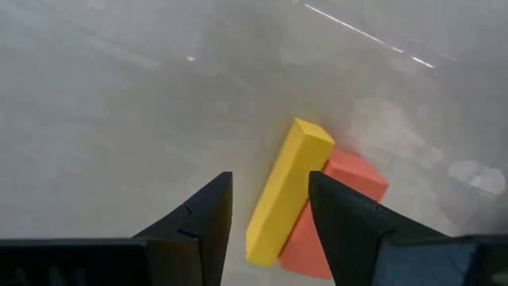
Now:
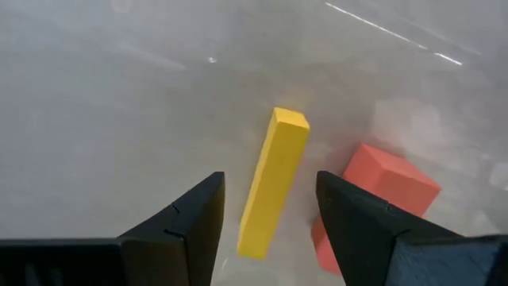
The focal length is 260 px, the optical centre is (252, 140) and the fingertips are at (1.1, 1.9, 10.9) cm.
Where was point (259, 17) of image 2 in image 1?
[237, 18]
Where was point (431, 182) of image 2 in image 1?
[380, 179]
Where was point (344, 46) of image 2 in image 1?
[321, 47]
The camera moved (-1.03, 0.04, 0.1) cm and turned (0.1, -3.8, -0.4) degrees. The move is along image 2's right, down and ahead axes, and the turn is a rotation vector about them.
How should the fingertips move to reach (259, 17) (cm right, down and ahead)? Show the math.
In image 1: (237, 18)
Lens distortion: small
With the camera's turn undone = (237, 18) rotated by (-0.1, 3.8, 0.4) degrees = (255, 19)
Disparity in x = 255 - 259 = -4 px, too small to triangulate
Depth ≈ 11.2 cm
Right of the camera = (x - centre x) × depth / focal length = (259 - 252) × 11.2 / 260 = 0.3 cm
Down from the camera = (y - centre y) × depth / focal length = (17 - 140) × 11.2 / 260 = -5.3 cm
Offset = (right, down, depth) - fingertips = (0.3, -5.3, 11.2) - (1.1, 1.9, 10.9) = (-0.8, -7.2, 0.3) cm
Would closing now pinch that exact spot? no
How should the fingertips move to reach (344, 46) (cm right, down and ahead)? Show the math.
In image 1: (321, 47)
Lens distortion: small
With the camera's turn undone = (321, 47) rotated by (-0.1, 3.8, 0.4) degrees = (340, 46)
Disparity in x = 340 - 344 = -4 px, too small to triangulate
Depth ≈ 11.3 cm
Right of the camera = (x - centre x) × depth / focal length = (344 - 252) × 11.3 / 260 = 4.0 cm
Down from the camera = (y - centre y) × depth / focal length = (46 - 140) × 11.3 / 260 = -4.1 cm
Offset = (right, down, depth) - fingertips = (4.0, -4.1, 11.3) - (1.1, 1.9, 10.9) = (2.9, -6.0, 0.4) cm
Would closing now pinch that exact spot? no
